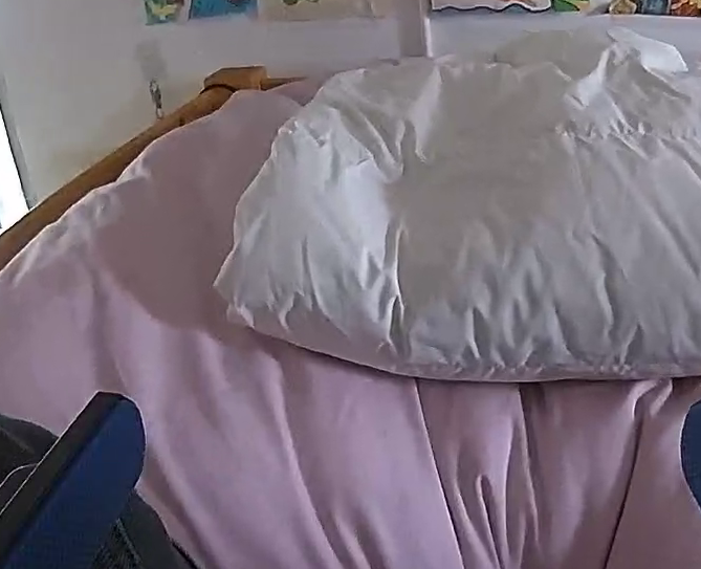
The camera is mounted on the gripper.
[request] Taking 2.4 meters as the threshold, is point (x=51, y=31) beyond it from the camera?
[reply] no
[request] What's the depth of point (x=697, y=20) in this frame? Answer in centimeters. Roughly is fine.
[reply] 86
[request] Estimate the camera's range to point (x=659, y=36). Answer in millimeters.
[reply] 893
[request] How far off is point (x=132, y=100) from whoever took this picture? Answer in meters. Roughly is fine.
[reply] 1.13
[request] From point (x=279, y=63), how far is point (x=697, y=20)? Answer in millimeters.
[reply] 715
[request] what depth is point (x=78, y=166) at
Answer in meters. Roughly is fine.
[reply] 1.19
